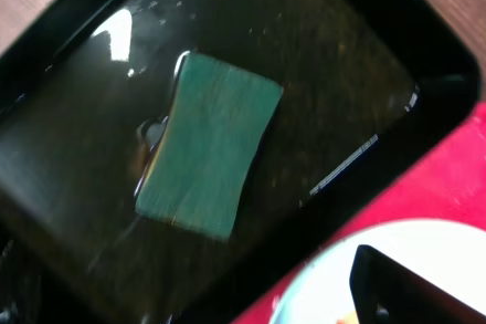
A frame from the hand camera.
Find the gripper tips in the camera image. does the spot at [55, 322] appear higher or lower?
The spot at [55, 322] is lower in the camera image.

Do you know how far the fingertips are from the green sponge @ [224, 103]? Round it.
My estimate: 11 centimetres.

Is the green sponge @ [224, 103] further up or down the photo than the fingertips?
In the photo, the green sponge @ [224, 103] appears further up.

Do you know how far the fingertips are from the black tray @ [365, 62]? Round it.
My estimate: 18 centimetres.

